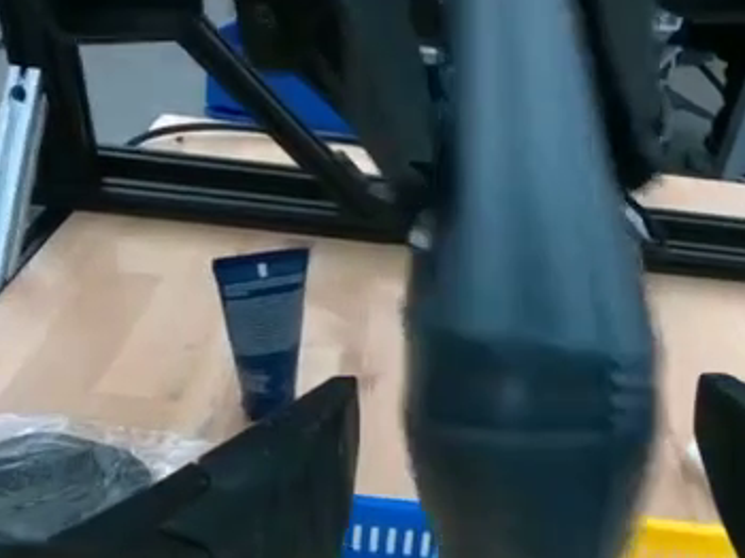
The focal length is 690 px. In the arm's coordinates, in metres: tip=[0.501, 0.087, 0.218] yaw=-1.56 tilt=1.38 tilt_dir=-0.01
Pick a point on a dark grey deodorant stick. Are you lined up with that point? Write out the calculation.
Dark grey deodorant stick: pixel (518, 324)
Spot straight below the gripper: (525, 399)
Error right in the image ≈ -0.004 m
Error up in the image ≈ -0.004 m
Image right, in the arm's axes = (cos(yaw), sin(yaw)) = (cos(-1.56), sin(-1.56)) = (0.011, -1.000)
Image up, in the arm's axes = (-sin(yaw), cos(yaw)) = (1.000, 0.011)
Move = error right * image right + error up * image up = -0.004 * (0.011, -1.000) + (-0.004) * (1.000, 0.011) = (-0.004, 0.004) m
Goal = tip + move = (0.501, 0.087) + (-0.004, 0.004) = (0.497, 0.091) m
Length of the move = sqrt((-0.004)^2 + 0.004^2) = 0.006 m
Lined up (within 0.02 m)? 0.006 < 0.02, so yes
